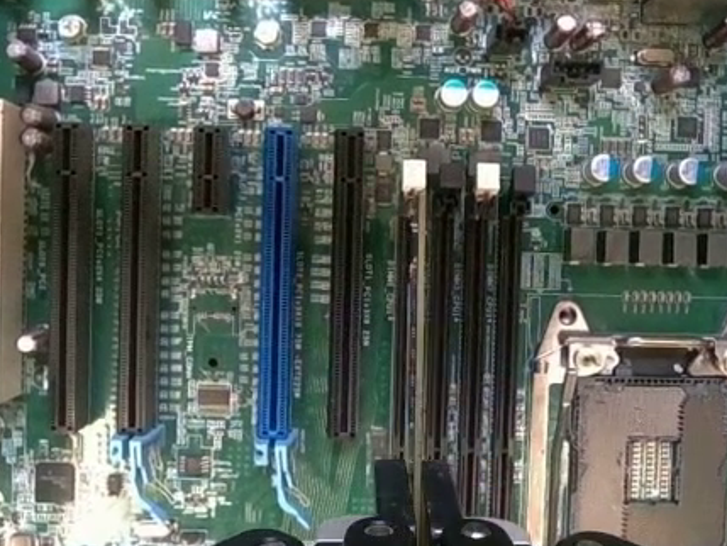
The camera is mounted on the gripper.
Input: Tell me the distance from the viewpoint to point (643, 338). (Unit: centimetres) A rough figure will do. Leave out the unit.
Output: 20
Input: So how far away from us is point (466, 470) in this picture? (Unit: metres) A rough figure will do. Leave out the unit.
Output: 0.20
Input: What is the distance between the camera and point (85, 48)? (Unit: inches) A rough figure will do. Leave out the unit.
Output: 8
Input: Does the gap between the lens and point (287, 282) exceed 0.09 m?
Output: yep
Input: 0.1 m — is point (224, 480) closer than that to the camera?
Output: nope
